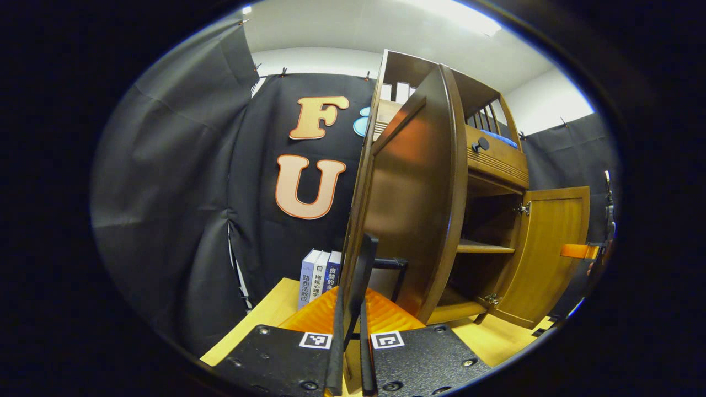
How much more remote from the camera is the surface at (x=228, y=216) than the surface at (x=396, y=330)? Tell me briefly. 62 cm, approximately.
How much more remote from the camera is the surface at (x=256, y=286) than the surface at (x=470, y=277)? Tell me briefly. 21 cm, approximately.
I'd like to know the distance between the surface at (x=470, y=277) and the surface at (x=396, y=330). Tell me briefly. About 78 cm.
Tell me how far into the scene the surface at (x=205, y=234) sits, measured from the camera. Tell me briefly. The surface at (x=205, y=234) sits about 55 cm away.
